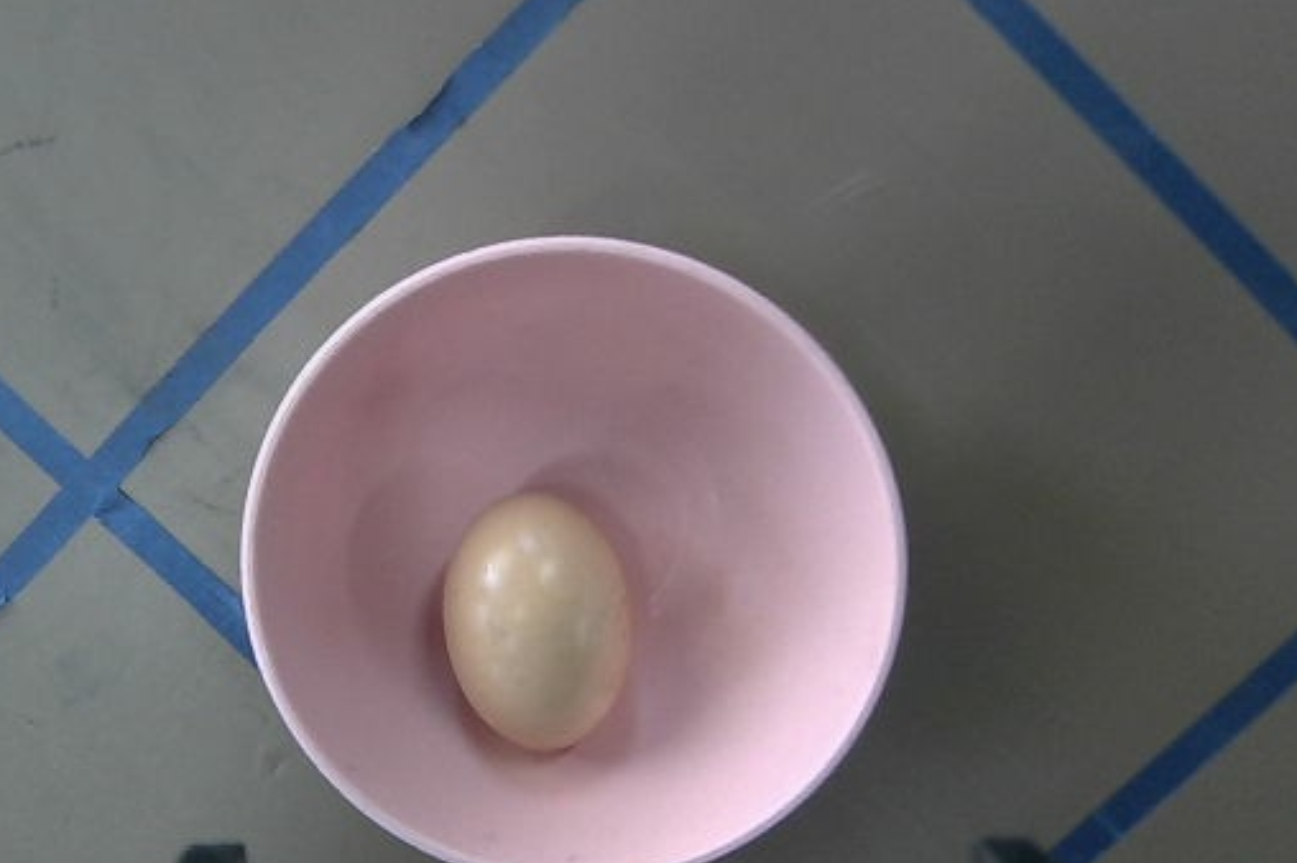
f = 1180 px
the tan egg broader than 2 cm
yes
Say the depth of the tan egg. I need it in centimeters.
25.9
